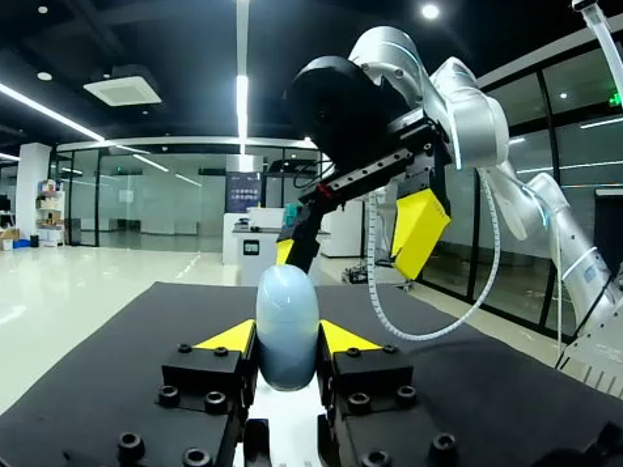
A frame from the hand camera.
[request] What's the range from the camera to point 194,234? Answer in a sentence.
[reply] Along the camera's viewing axis, point 194,234 is 446.5 centimeters out.
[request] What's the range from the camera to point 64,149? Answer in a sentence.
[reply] Along the camera's viewing axis, point 64,149 is 352.3 centimeters out.
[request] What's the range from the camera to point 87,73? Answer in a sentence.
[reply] Along the camera's viewing axis, point 87,73 is 203.5 centimeters out.
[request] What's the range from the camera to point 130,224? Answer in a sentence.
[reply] Along the camera's viewing axis, point 130,224 is 417.1 centimeters out.
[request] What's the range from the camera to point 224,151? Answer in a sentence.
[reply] Along the camera's viewing axis, point 224,151 is 455.6 centimeters out.
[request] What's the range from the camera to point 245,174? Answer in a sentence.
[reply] Along the camera's viewing axis, point 245,174 is 422.8 centimeters out.
